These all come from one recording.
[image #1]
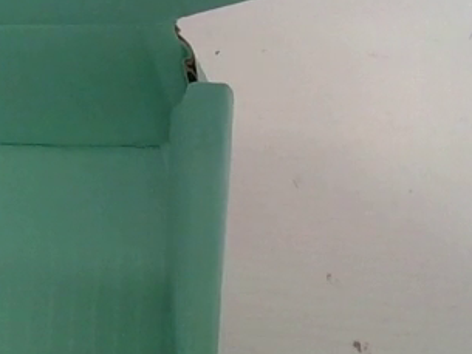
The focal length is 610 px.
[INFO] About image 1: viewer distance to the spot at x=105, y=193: 11.9 cm
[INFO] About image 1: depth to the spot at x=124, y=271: 11.5 cm
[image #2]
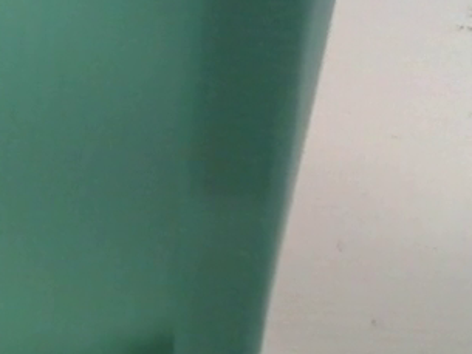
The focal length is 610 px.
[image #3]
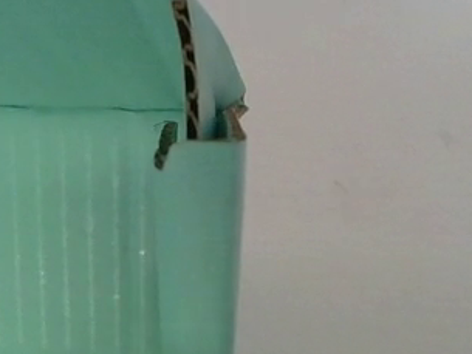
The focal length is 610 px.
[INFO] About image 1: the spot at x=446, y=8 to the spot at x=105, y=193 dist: 15.4 cm
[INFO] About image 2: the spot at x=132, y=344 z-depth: 11.9 cm
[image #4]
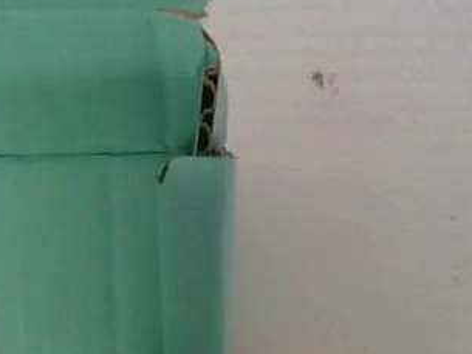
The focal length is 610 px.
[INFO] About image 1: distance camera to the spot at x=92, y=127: 11.7 cm
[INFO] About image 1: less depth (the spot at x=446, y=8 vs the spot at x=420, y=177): the spot at x=420, y=177
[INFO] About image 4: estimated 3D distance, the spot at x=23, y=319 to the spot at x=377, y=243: 6.5 cm
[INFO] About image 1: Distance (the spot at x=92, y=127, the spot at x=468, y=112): 13.3 cm
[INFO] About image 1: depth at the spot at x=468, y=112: 20.1 cm
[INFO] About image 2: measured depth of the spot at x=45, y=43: 12.0 cm
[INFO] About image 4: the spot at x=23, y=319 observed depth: 10.8 cm
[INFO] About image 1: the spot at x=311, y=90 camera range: 19.8 cm
